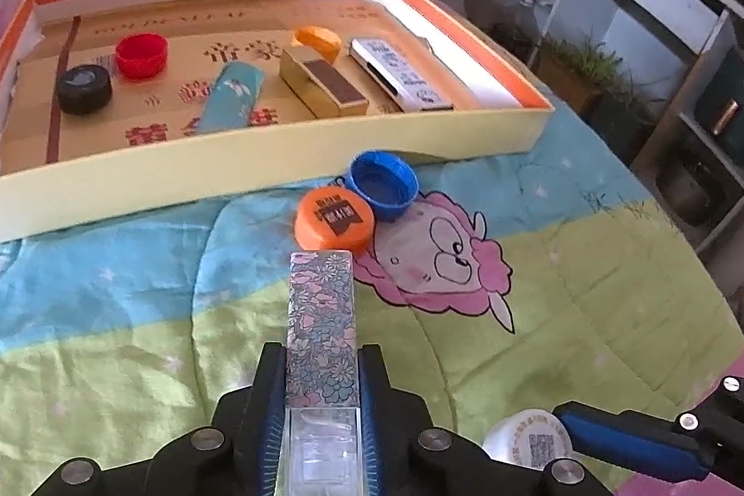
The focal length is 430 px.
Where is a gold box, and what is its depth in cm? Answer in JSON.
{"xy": [323, 89], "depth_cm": 20.4}
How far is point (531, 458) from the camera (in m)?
0.108
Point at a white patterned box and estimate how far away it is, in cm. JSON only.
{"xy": [399, 73], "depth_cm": 23.9}
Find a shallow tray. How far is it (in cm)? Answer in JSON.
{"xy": [228, 185], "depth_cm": 17.1}
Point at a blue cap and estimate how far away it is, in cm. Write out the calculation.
Pixel: (382, 184)
Endpoints: (357, 156), (408, 206)
Size in the image = sqrt((408 - 357)**2 + (206 - 156)**2) = 71 px
True size ~ 3.1 cm
Depth = focal length * true size / size in the image = 430 * 3.1 / 71 = 18.8 cm
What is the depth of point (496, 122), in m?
0.203
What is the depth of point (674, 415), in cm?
14.1
